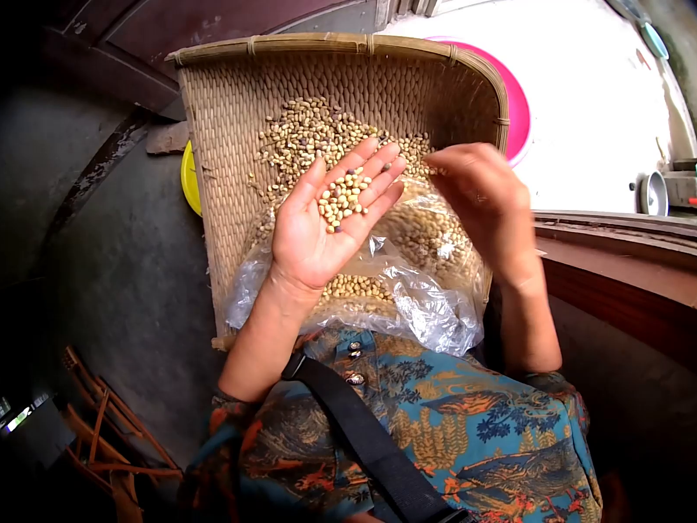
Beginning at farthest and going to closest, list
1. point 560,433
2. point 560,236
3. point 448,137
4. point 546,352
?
point 560,236 > point 448,137 > point 546,352 > point 560,433

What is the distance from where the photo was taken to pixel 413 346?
247mm

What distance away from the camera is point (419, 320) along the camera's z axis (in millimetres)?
239

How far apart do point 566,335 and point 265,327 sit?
0.506 metres

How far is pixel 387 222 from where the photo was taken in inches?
12.87

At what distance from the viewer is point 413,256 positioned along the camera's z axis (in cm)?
32.7

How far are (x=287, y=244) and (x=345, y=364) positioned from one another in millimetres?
127

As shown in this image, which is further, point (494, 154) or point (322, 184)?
point (322, 184)

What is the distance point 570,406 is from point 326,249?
0.277 m

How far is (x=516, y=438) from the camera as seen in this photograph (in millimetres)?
142

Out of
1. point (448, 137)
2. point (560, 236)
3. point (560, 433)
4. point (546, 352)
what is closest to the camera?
point (560, 433)

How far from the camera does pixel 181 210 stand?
2.760 ft

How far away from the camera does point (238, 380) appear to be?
10.75 inches

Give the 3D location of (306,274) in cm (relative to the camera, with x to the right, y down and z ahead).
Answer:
(-4.0, 1.2, 25.0)

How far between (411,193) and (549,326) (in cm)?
23.7

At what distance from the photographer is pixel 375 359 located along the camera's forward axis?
24.1cm

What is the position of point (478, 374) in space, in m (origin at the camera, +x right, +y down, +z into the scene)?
(0.114, 0.102, 0.205)

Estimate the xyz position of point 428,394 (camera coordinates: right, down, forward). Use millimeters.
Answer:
(63, 107, 189)

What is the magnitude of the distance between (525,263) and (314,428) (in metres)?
0.222

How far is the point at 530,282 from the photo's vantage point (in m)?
0.201

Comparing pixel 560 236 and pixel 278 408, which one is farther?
pixel 560 236

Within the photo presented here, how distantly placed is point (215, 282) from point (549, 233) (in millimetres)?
643
